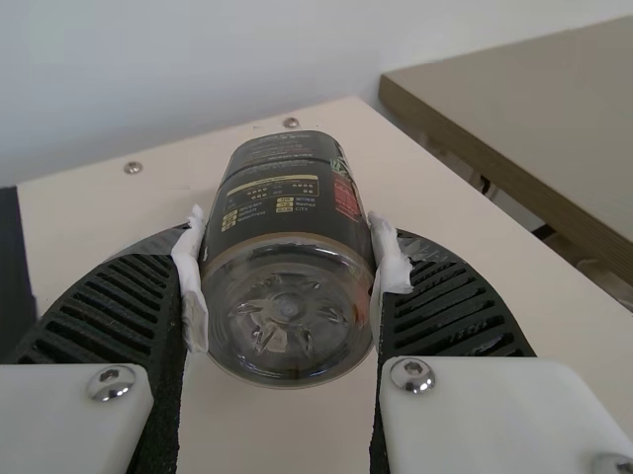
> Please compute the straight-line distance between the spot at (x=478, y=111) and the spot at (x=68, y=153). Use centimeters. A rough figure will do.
38 centimeters
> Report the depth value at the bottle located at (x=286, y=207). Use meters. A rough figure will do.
0.11 meters
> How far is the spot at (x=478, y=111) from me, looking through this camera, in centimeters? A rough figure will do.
38 centimeters
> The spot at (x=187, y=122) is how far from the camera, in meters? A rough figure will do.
0.36 meters
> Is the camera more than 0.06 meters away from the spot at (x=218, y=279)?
Yes
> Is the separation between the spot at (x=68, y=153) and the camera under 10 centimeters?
No
